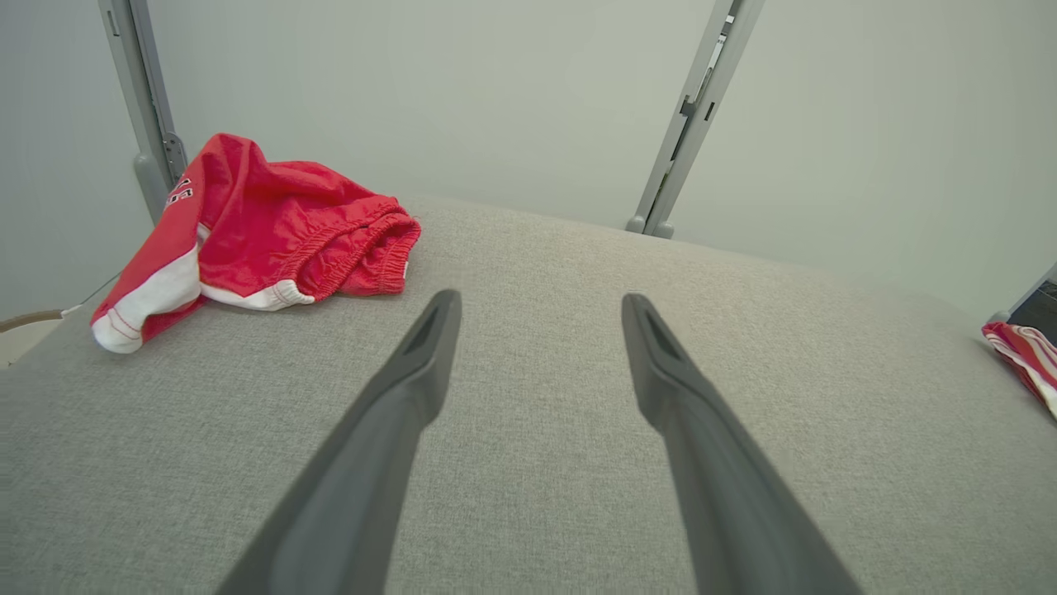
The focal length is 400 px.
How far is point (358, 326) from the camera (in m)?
0.29
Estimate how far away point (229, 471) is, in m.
0.20
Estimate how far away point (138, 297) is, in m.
0.24
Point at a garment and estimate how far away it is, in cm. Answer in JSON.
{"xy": [273, 236], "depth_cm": 31.5}
